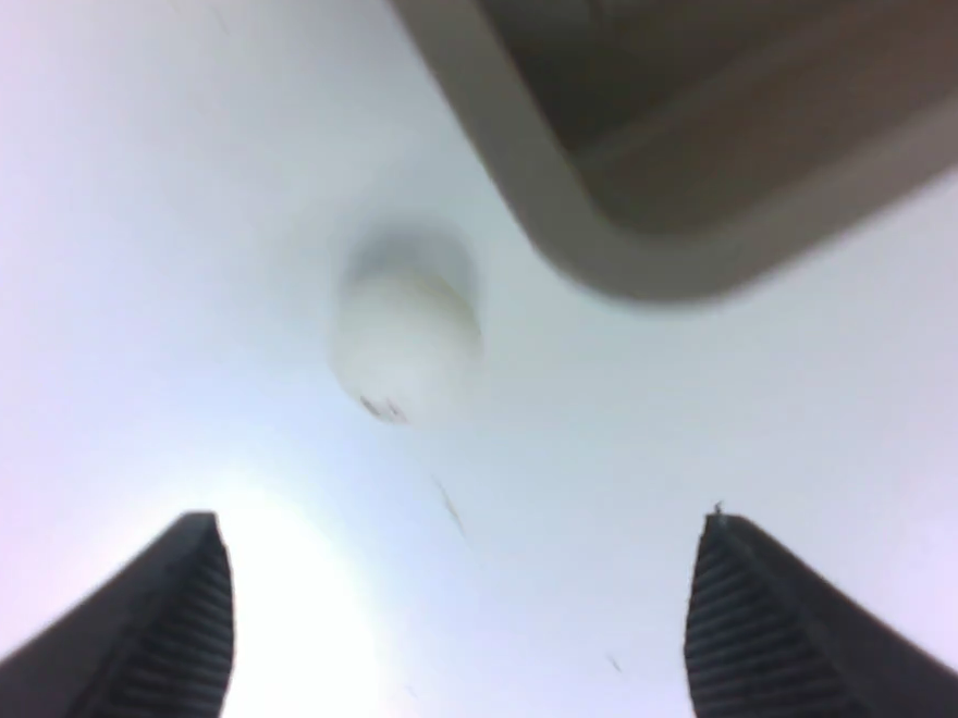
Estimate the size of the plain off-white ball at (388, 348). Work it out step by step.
True span ≈ 4.3 cm
Opposite edges: (331, 348), (482, 348)
Span in the image = 482 - 331 = 151 px
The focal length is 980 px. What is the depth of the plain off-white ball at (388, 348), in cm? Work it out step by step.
Distance = focal length × true span / span in the image = 980 × 4.3 / 151 = 27.9 cm
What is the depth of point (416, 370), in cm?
27.4
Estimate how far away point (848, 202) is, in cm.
19.9
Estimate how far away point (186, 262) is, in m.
0.27
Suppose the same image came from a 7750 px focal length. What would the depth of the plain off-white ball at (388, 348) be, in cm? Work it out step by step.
Distance = focal length × true span / span in the image = 7750 × 4.3 / 151 = 220.7 cm
